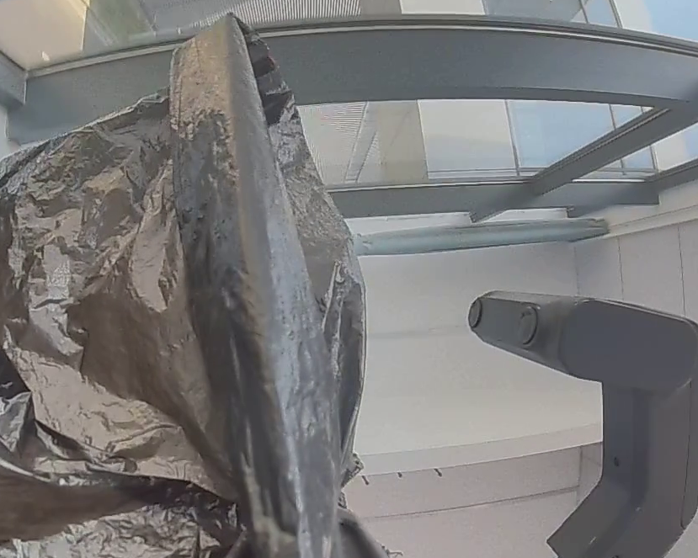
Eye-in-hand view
- viewer distance to point 594,82 (inches): 36.0
- distance between point 314,55 and point 539,262 (inches): 114.8
- estimated depth of point 539,262 (inches): 129.2
- point 78,65 camera distance (inches): 30.0
- point 314,55 z-depth (inches): 32.3
- farther of point 535,273 and point 327,61: point 535,273
- point 329,43 → point 78,65 length (inches): 20.9
- camera-to-point 329,43 distance (inches): 32.2
